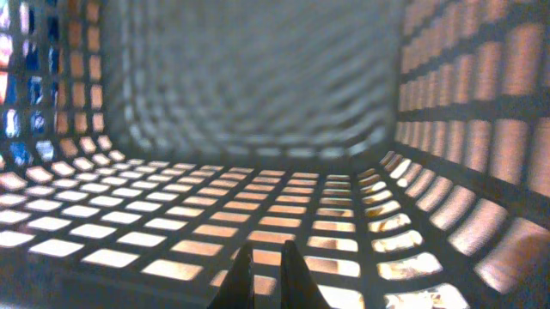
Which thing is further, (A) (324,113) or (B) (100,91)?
(B) (100,91)

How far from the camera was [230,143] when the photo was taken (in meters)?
0.34

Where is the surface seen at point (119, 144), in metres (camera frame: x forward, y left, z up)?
(0.373, 0.205, 0.012)

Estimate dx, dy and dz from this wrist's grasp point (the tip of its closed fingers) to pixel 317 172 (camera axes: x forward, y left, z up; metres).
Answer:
(0.220, -0.051, 0.014)

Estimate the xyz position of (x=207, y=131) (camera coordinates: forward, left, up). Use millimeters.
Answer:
(351, 82, 28)

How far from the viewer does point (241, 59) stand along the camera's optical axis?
1.081 ft

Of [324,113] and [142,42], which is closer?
[324,113]

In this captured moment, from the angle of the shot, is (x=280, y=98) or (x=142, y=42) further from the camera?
(x=142, y=42)

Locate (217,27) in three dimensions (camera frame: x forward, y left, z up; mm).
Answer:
(331, 65, 150)

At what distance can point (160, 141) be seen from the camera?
0.37 meters

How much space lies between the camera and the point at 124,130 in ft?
1.23

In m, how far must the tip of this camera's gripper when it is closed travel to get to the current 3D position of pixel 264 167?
0.23

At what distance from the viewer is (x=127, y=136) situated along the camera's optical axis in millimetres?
374

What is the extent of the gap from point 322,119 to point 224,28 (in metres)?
0.16

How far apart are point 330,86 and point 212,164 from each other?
16.9 cm

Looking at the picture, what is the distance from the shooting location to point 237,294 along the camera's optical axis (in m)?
0.06

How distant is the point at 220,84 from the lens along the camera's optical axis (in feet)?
1.11

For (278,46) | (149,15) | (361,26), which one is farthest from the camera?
(149,15)

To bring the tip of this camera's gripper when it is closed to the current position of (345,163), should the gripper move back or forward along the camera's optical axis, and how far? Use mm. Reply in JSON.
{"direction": "forward", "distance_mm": 214}

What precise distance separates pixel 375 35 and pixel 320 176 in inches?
6.23

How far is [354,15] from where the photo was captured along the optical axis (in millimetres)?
290

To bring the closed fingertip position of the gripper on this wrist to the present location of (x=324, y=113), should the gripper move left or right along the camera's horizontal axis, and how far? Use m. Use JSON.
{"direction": "right", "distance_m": 0.058}

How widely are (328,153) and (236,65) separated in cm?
15.0

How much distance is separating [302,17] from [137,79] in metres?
0.23

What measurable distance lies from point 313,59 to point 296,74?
0.080 feet

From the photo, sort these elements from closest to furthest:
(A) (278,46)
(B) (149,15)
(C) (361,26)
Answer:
(C) (361,26)
(A) (278,46)
(B) (149,15)

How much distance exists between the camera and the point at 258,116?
33.2cm
